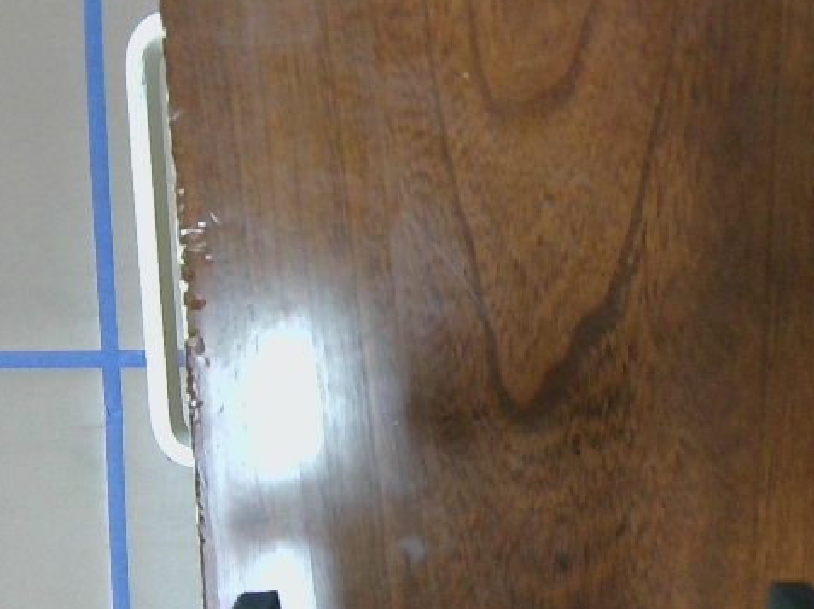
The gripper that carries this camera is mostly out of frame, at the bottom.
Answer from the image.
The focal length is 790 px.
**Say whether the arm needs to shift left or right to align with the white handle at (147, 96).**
left

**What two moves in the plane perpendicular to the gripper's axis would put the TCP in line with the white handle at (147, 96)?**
left 125 mm and up 123 mm

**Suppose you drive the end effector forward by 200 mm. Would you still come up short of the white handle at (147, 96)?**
nope

